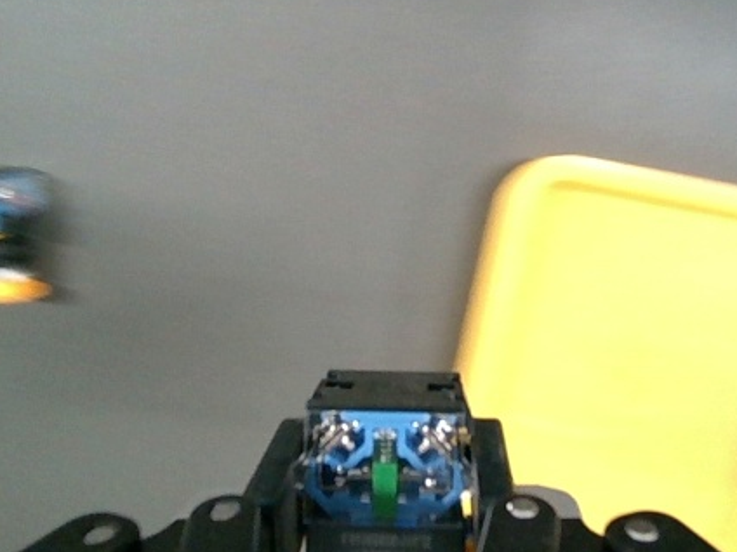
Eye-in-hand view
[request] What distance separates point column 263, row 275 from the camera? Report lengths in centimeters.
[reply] around 44 centimeters
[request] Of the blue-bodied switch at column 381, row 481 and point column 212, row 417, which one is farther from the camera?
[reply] point column 212, row 417
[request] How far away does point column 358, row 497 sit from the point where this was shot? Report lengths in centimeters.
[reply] around 14 centimeters
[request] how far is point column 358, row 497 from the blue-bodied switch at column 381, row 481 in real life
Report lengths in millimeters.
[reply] around 6 millimeters
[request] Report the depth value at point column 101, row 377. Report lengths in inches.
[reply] around 18 inches
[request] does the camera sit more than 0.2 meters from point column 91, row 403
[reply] yep
